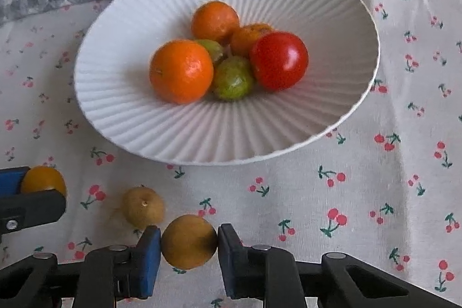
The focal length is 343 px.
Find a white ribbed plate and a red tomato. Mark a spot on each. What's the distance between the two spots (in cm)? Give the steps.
White ribbed plate: pixel (143, 127), depth ≈ 20.6 cm
Red tomato: pixel (279, 60), depth ≈ 19.7 cm
Offset across the image ≈ 9.1 cm
Depth offset = 20.6 − 19.7 = 0.9 cm
Distance = √(offset across the image² + depth offset²) = √(9.1² + 0.9²) = 9.1 cm
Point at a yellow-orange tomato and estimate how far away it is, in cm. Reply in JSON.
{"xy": [43, 179], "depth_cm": 18.2}
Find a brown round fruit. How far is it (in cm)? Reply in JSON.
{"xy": [189, 241], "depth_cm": 12.9}
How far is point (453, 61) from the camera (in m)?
0.208
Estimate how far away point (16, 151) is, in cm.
26.4
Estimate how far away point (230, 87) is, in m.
0.217
